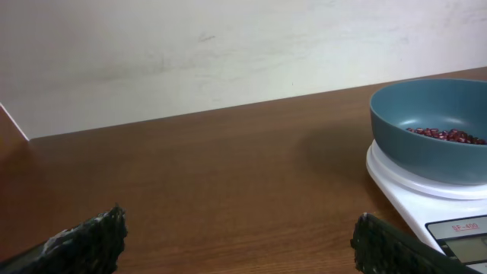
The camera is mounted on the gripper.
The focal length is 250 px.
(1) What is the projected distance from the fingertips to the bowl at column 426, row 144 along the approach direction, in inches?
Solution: Something like 5.4 in.
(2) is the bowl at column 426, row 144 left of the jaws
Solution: no
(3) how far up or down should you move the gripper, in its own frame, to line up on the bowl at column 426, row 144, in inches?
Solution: It's 1.5 in down.
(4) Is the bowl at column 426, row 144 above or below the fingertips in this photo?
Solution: The bowl at column 426, row 144 appears above the fingertips in the photo.
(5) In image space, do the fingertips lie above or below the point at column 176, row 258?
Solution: In the image, the fingertips are above the point at column 176, row 258.
